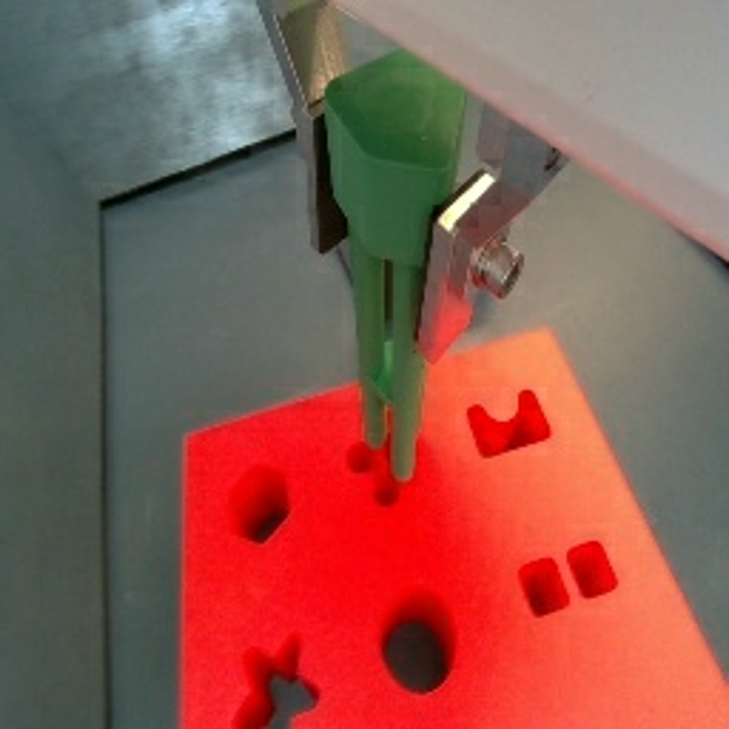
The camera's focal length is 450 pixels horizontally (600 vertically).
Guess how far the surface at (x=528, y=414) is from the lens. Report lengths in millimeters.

266 mm

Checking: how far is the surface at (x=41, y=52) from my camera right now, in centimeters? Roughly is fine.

42 cm

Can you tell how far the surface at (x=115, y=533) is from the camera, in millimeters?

290 mm

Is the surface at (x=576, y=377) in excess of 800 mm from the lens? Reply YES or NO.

NO

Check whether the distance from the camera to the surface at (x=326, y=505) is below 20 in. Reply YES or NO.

YES

